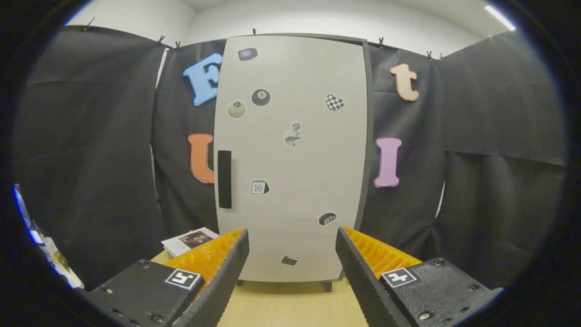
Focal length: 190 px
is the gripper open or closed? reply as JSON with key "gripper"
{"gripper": "open"}
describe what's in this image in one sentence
A wide-angle view past two gripper fingers of a pale cabinet covered in stickers, with a dark handle on its left side, black curtains behind it and large colourful letters hung on either side.
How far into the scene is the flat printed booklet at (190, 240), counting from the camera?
about 70.0 centimeters
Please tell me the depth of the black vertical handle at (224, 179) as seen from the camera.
about 44.4 centimeters
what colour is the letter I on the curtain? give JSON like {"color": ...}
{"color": "purple"}
